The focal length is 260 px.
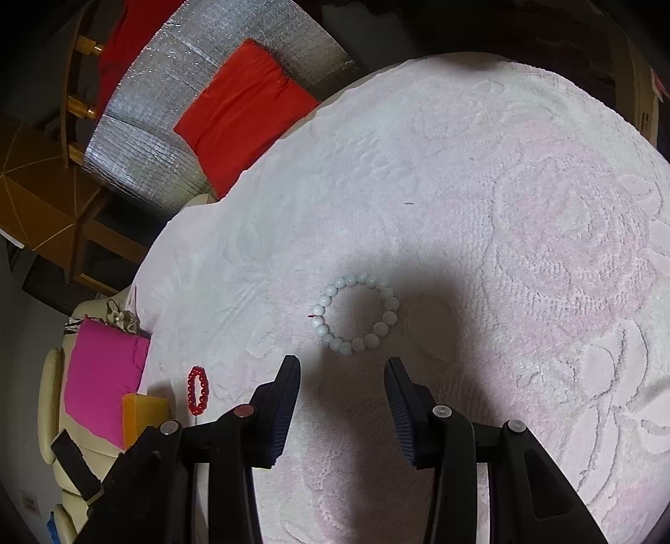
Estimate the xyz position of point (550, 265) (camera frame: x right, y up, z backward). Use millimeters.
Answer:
(118, 17, -108)

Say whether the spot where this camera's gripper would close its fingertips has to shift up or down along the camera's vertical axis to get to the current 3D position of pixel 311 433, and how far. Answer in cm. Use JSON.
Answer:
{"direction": "down", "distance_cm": 6.0}

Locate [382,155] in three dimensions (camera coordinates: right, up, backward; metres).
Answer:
(0.043, 0.138, -0.225)

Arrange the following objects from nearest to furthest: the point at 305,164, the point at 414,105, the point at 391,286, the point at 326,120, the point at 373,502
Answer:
the point at 373,502
the point at 391,286
the point at 414,105
the point at 305,164
the point at 326,120

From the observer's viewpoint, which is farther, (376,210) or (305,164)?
(305,164)

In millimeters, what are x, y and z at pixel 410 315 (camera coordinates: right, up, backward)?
(44, -13, -155)

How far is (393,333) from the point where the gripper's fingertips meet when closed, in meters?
0.045

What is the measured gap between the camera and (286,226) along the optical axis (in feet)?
0.903

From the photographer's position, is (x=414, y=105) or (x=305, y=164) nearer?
(x=414, y=105)

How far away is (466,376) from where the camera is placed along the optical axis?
12.0 centimetres

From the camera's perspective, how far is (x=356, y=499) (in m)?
0.122

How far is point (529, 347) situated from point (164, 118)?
109.9 cm

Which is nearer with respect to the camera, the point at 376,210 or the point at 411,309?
the point at 411,309

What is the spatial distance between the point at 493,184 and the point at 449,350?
118 millimetres

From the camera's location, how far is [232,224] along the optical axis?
0.404 metres

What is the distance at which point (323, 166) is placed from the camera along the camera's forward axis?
0.929ft

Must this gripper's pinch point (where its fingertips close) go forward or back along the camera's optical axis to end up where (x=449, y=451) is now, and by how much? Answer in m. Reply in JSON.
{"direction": "back", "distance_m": 0.071}

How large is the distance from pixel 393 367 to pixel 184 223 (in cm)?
66.7

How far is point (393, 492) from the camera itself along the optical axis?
11.3 cm

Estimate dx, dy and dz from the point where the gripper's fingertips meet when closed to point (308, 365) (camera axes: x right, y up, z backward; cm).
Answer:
(-2.3, -1.6, -5.7)

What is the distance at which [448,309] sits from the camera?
14.1 cm

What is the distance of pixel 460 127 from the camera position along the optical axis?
17.8 cm

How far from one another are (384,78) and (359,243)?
333 millimetres

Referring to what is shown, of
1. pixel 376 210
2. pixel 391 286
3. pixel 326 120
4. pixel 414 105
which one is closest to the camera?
pixel 391 286

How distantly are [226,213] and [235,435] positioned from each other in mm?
483

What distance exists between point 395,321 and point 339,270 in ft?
0.220

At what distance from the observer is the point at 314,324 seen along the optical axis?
0.197 metres
